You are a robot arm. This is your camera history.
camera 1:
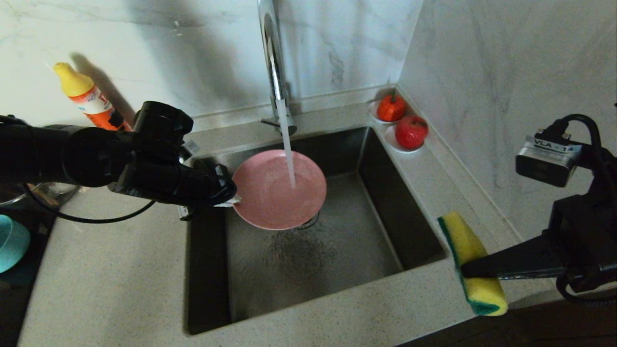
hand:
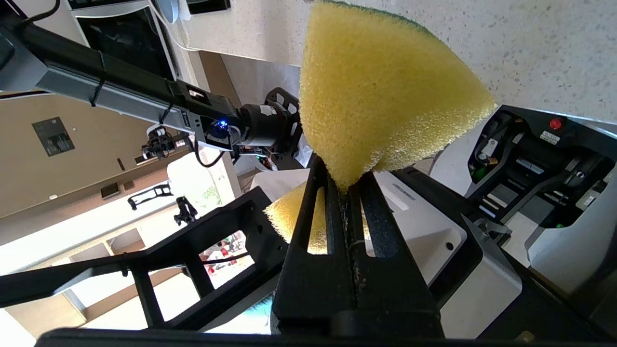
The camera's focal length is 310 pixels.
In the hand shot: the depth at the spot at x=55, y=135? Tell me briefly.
Estimated at 2.68 m.
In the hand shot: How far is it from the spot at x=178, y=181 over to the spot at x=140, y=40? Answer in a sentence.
My estimate is 0.75 m.
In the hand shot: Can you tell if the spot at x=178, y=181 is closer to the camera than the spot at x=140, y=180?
yes
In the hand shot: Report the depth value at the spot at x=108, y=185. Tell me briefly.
Around 3.02 m.
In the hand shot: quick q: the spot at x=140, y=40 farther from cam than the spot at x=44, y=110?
no
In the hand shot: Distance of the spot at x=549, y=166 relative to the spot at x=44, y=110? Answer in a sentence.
The distance is about 3.43 m.
